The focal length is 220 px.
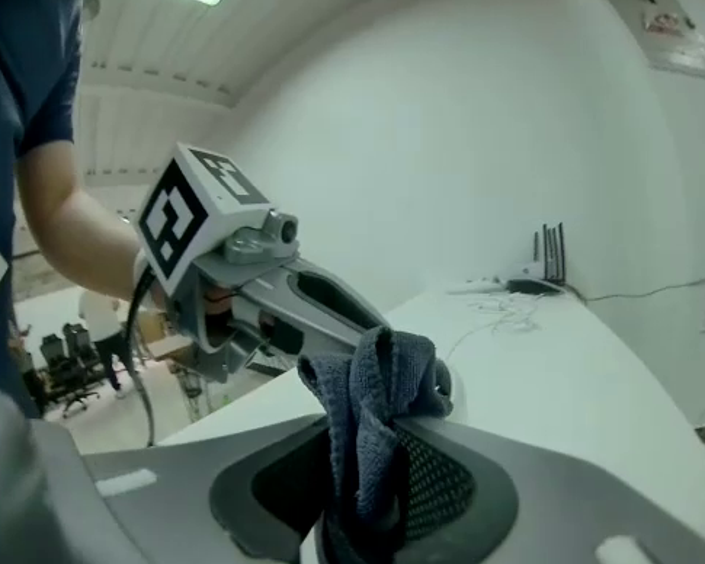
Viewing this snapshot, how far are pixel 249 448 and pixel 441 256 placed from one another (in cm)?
106.7

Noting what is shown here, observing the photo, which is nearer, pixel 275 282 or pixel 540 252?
pixel 275 282

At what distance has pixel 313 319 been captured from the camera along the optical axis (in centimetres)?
12.1

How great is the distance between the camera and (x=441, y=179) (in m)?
0.944

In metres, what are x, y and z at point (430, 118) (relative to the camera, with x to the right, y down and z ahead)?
(0.359, -0.799, 0.905)

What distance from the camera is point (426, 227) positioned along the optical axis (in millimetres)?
1027

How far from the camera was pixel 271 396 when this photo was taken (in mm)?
325

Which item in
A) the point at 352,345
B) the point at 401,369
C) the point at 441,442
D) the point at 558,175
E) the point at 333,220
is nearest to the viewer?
the point at 441,442

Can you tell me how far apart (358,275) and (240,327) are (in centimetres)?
118.1

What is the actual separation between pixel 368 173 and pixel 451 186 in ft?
1.488

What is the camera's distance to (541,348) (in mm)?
284

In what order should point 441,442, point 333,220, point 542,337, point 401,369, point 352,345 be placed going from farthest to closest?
point 333,220
point 542,337
point 352,345
point 401,369
point 441,442

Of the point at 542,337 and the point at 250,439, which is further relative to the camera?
the point at 542,337

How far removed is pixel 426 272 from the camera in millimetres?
1063

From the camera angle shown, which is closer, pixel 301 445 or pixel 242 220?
pixel 301 445

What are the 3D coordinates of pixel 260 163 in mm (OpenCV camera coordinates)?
(-742, -962, 1639)

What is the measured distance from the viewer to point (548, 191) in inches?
26.71

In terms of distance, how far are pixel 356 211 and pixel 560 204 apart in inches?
39.14

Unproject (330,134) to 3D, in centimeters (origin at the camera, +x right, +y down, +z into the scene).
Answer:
(-14.3, -90.4, 123.6)

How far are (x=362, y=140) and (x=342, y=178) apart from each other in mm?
242

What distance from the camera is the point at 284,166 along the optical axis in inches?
59.10

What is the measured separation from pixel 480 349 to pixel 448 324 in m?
0.165

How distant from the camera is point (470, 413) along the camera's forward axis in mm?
200
